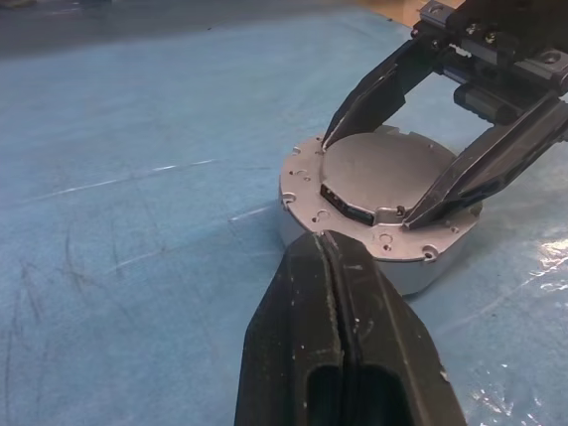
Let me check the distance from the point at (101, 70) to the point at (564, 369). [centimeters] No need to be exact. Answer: 41cm
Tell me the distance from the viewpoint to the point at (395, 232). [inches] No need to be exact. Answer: 7in
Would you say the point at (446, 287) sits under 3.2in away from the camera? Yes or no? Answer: No
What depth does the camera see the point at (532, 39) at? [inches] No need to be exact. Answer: 6in
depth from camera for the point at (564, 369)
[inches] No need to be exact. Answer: 6in
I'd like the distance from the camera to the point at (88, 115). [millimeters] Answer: 304mm
